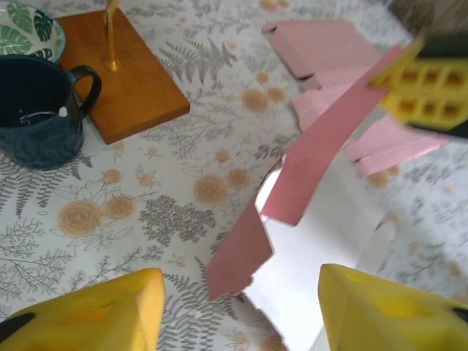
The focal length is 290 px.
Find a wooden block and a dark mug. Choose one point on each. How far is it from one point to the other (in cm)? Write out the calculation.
Wooden block: at (140, 98), depth ≈ 37.1 cm
Dark mug: at (31, 113), depth ≈ 31.8 cm
Gap in the image plane ≈ 11.0 cm
Depth gap = 37.1 − 31.8 = 5.3 cm
Total distance = √(gap in the image plane² + depth gap²) = √(11.0² + 5.3²) = 12.2 cm
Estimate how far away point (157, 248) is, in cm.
30.9
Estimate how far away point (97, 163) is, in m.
0.335
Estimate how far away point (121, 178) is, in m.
0.334
